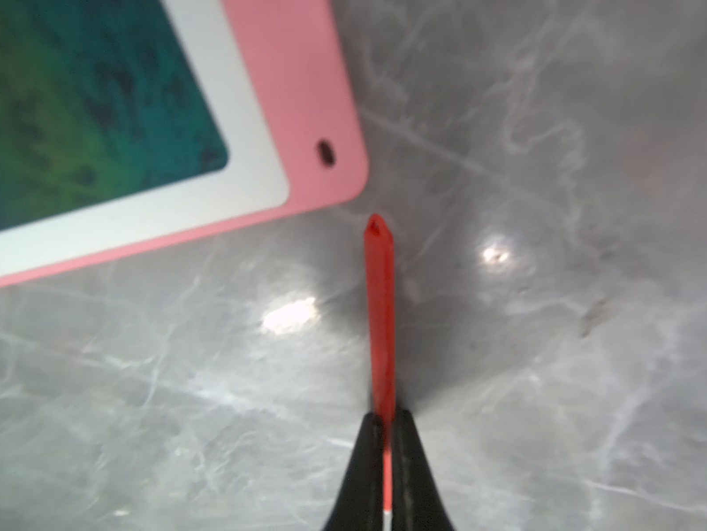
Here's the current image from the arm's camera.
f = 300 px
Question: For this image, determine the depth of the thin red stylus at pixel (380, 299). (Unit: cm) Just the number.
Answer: 6.9

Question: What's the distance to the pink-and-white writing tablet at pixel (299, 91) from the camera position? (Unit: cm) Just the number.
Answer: 4.8

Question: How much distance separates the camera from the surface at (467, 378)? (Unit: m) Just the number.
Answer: 0.082

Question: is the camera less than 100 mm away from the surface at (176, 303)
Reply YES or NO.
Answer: YES

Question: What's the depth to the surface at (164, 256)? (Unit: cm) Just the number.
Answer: 6.6

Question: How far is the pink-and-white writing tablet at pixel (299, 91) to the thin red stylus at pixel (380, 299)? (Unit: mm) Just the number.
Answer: 42

